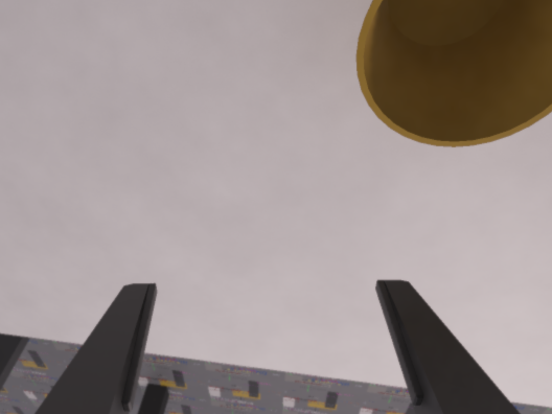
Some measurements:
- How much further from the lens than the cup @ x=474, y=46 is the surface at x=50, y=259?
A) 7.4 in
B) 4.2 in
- A
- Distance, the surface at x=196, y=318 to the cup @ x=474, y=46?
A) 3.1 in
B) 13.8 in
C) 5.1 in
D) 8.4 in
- B
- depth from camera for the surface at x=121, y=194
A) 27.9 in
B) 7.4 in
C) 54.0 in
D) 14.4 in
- D
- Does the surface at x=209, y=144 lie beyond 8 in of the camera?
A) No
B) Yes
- B
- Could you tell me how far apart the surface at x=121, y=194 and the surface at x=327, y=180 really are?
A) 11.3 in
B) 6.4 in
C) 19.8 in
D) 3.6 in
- B
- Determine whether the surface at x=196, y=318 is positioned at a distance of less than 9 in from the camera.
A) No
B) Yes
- A
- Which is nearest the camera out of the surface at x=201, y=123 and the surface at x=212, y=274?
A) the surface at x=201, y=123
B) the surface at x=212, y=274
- A
